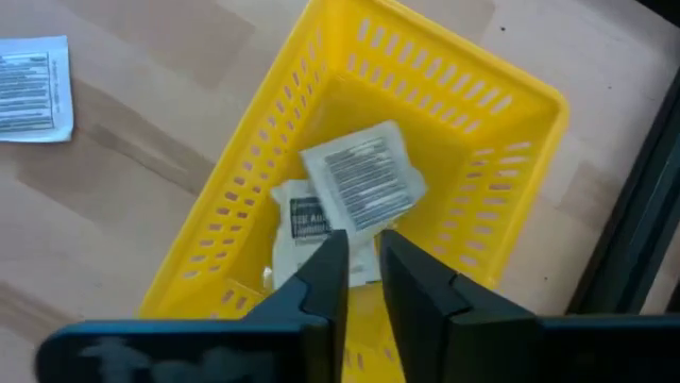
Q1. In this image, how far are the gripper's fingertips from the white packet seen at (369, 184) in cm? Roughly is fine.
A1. 7cm

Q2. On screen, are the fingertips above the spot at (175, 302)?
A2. yes

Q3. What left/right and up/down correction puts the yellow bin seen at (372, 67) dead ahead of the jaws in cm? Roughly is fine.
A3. 1cm to the right; 5cm up

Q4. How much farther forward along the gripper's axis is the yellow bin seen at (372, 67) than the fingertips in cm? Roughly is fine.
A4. 9cm

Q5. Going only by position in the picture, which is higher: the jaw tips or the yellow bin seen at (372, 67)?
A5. the yellow bin seen at (372, 67)

